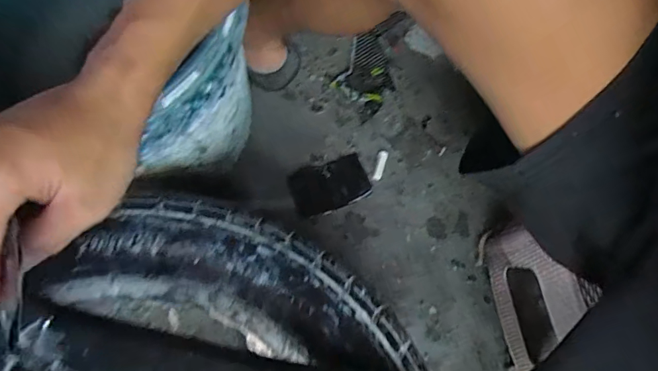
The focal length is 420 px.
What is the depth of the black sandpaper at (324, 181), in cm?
62.3
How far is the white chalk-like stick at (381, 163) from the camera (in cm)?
63.5
